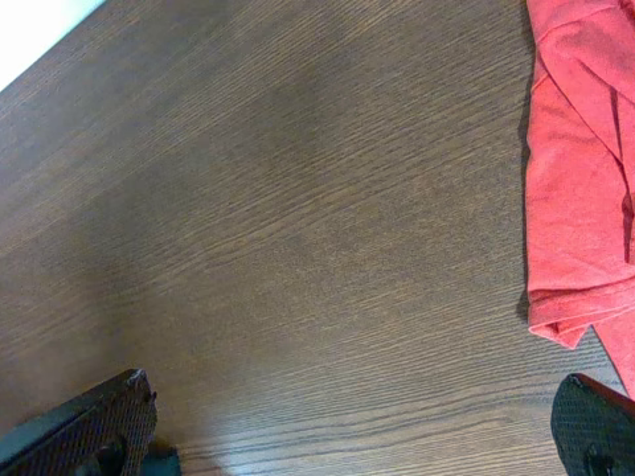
Q1. Report the depth value at the point at (528,398). (Unit: cm)
A1. 26.0cm.

Q2. Judging from the image, how far is the point at (425,236) from the point at (85,433) in cm?
A2. 23.7cm.

Q3. Out of the point at (425,236) and the point at (85,433), which one is the farther away?
A3. The point at (425,236).

Q4. Quick one: depth of the point at (379,36) in cm?
A4. 28.5cm.

Q5. Depth reading at the point at (345,44) in cm?
A5. 29.5cm.

